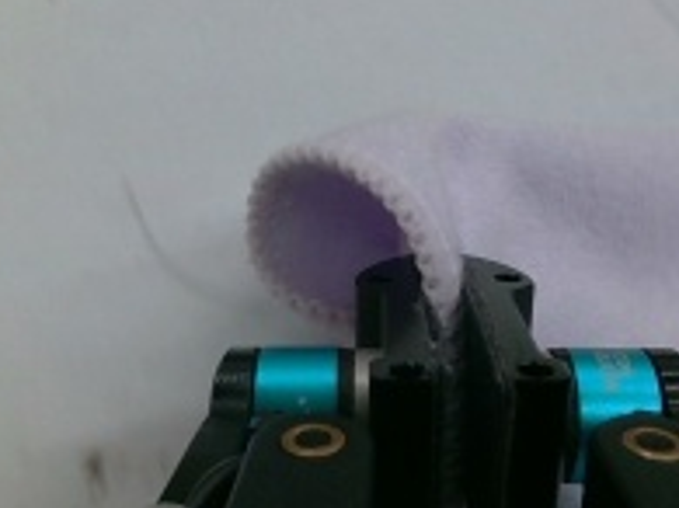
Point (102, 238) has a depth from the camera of 14cm.
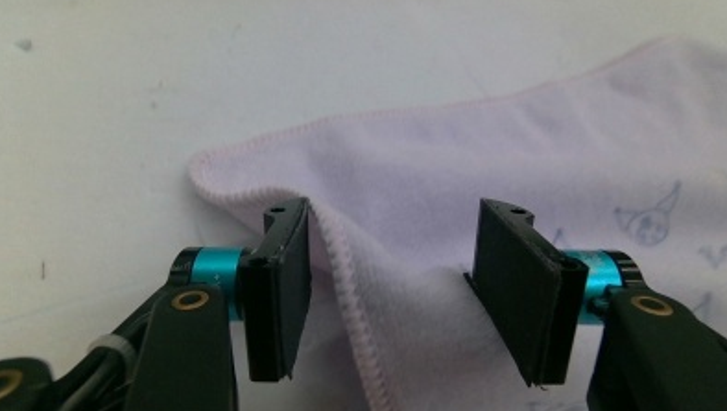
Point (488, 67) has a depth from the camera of 22cm.
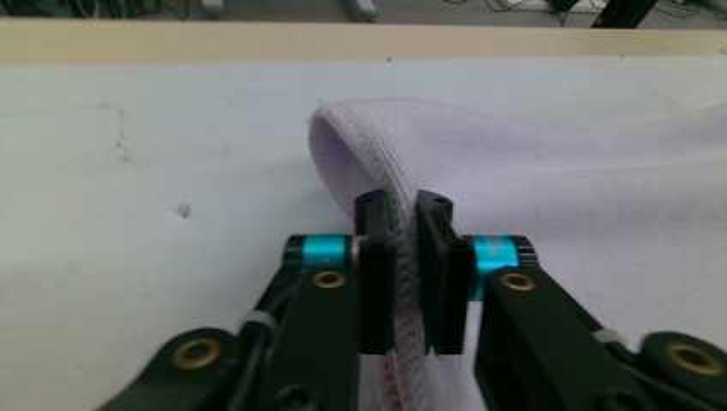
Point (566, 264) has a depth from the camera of 14cm.
